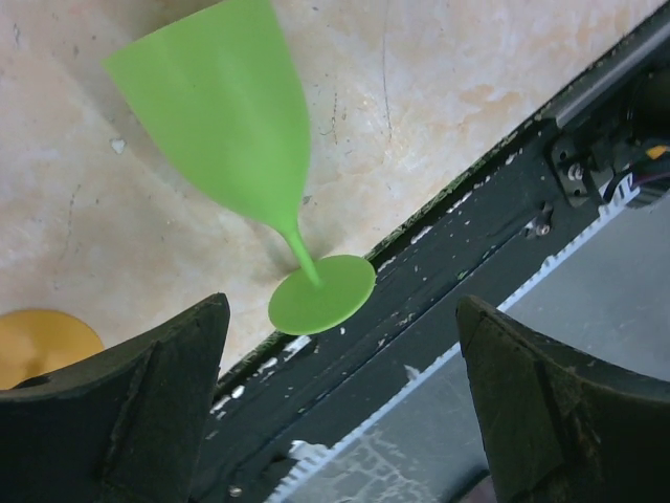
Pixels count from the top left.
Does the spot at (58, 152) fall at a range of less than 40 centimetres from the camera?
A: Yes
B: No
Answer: A
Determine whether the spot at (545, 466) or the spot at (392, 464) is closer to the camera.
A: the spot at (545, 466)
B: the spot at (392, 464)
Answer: A
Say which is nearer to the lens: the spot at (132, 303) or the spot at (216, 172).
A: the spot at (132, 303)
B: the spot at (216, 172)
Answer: B
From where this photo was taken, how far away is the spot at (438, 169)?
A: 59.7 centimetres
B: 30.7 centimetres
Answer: B
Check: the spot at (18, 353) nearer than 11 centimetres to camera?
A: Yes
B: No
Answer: B
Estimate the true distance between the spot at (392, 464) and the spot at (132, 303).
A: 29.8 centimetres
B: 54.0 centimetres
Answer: A
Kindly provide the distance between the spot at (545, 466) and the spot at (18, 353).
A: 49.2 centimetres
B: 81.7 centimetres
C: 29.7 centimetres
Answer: C
